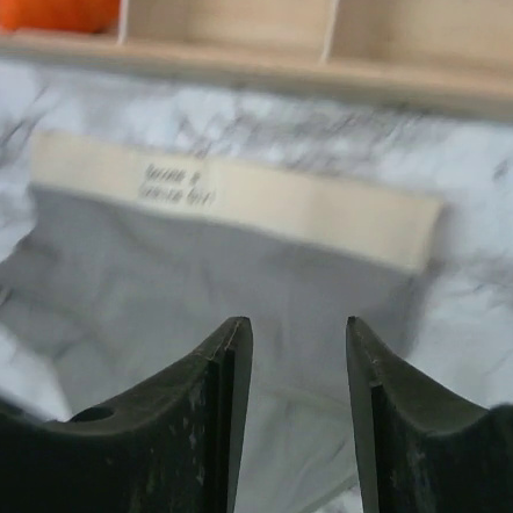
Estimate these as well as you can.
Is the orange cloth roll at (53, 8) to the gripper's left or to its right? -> left
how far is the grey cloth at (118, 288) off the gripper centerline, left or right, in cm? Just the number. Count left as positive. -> 12.9
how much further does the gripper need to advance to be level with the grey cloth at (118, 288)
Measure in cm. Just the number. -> 10.9
